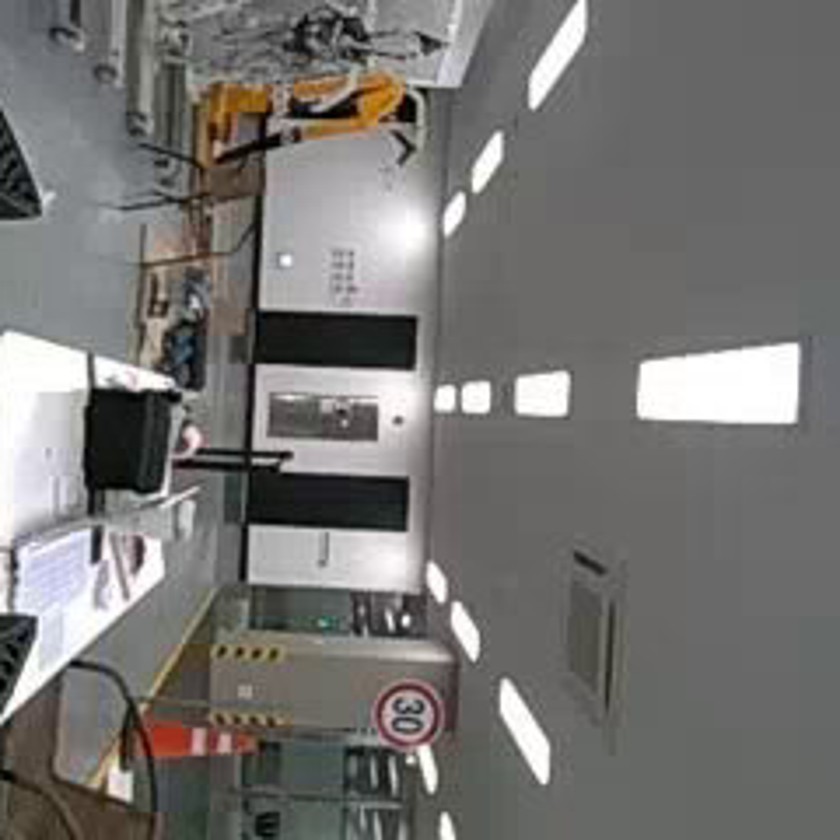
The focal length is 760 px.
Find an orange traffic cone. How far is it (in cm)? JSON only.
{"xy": [194, 740], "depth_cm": 470.7}
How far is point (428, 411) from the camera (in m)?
9.24
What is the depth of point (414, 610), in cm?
945.7
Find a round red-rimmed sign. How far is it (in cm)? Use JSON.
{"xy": [407, 715], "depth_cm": 506.1}
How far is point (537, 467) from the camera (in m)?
5.25
